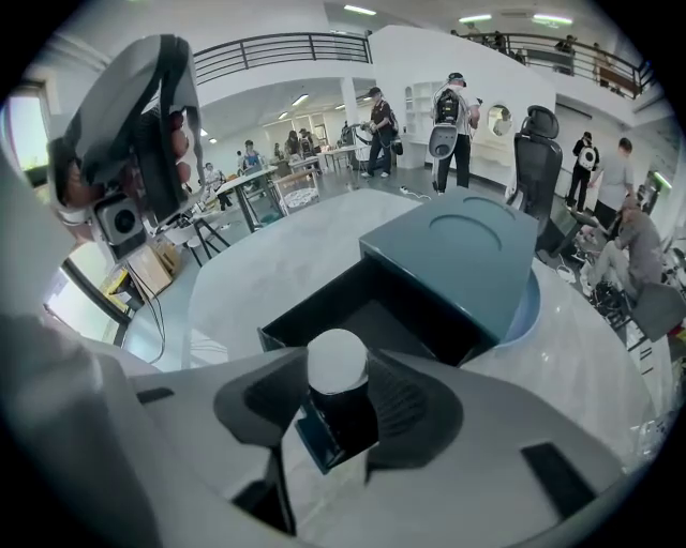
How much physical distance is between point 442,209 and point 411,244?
0.090m

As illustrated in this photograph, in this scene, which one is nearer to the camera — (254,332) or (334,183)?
(254,332)

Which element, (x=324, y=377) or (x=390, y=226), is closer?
(x=324, y=377)

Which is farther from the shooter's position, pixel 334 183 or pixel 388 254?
pixel 334 183

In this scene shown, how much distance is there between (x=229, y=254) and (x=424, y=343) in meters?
0.485

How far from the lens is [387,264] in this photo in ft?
0.467

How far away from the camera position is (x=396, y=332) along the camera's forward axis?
0.179 m

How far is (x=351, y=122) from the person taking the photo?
3.310 meters

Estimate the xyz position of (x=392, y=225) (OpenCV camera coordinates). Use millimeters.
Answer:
(57, -50, 171)

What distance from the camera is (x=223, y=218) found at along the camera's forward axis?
3.232 metres

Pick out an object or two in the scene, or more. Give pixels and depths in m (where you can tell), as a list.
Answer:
- box (312, 304): 0.160 m
- round blue dish (526, 311)

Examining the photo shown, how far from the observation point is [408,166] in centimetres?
340.1

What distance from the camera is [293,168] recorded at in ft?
12.089

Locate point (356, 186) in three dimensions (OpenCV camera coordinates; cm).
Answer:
(29.1, -165.8, 297.2)

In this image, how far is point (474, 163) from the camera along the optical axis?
234.3cm

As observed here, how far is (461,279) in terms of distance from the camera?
0.110m

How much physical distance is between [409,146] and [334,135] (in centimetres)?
255.2

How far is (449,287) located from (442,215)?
4.28 inches
